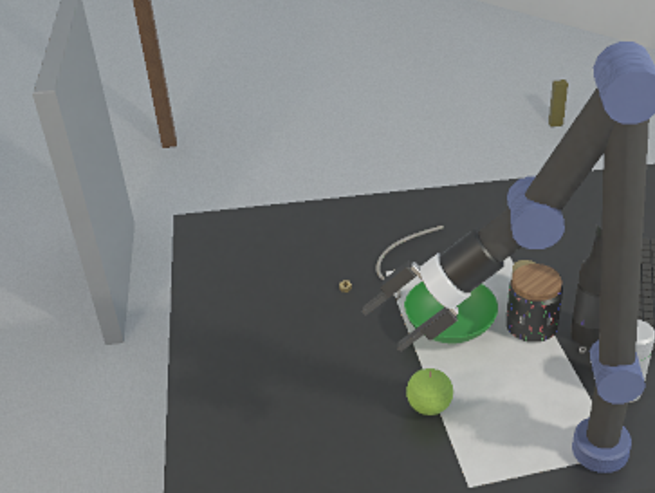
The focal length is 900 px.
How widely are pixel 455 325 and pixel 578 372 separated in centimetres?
22.0

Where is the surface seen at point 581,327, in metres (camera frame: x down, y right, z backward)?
(0.134, 0.420, -1.453)

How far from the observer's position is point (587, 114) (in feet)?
3.129

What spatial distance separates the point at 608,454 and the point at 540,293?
0.283 meters

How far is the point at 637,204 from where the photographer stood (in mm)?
1000

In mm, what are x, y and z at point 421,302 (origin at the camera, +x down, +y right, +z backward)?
(97, 164, -1548)

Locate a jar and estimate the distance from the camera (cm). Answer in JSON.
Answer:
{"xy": [535, 302], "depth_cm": 142.6}

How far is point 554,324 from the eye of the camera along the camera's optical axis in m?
1.466

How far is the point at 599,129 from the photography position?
94.9cm

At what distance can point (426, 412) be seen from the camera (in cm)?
134.8

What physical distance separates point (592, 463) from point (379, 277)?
0.535m

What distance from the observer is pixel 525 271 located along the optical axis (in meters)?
1.462

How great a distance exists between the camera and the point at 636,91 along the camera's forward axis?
35.36 inches

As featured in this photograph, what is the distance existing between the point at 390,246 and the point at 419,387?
417 millimetres

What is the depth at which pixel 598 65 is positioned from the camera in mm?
942
